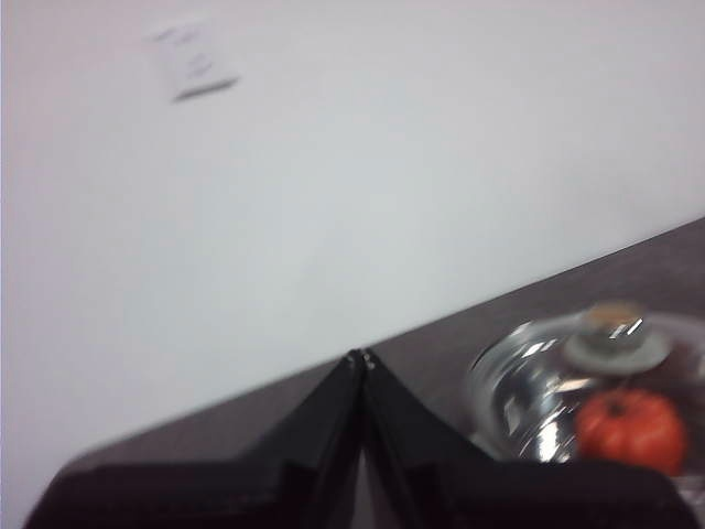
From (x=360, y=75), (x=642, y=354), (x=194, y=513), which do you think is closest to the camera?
(x=194, y=513)

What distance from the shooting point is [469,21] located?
2.622 ft

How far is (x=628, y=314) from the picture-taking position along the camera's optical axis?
378mm

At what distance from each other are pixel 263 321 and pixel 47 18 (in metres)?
0.507

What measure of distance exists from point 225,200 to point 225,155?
6.4 cm

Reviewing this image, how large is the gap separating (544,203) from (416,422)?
0.911 metres

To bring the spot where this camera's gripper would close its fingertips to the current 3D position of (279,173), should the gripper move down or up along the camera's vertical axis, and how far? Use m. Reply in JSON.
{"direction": "up", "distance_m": 0.167}

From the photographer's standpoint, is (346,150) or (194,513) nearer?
(194,513)

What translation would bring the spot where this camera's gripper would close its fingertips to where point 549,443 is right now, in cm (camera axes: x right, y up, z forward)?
(17.3, -13.7, 32.8)

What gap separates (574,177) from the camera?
934 mm

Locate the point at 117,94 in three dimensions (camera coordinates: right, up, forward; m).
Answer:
(-0.330, 0.232, 0.682)

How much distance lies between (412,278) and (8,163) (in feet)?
2.034

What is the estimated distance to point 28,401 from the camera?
2.346ft

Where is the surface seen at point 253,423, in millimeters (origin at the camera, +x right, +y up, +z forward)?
(-155, -230, 727)

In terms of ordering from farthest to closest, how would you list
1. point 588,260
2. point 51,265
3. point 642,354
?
1. point 588,260
2. point 51,265
3. point 642,354

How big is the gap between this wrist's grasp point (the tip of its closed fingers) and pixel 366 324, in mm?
747

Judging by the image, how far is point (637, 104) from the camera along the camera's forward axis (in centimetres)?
93.0

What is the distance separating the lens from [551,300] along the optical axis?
85.1 cm

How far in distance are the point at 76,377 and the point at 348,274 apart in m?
0.434

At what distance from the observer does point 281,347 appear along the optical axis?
830 millimetres

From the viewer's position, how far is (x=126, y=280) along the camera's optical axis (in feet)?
2.390

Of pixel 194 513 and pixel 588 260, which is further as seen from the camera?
pixel 588 260

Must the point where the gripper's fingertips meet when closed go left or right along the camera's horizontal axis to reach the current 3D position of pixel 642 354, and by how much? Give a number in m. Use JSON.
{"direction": "right", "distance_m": 0.207}

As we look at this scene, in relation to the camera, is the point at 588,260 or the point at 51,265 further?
the point at 588,260

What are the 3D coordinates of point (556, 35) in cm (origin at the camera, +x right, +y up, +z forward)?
(33.1, 38.7, 84.9)

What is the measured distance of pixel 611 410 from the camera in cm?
42.5

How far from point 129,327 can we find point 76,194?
20.2cm
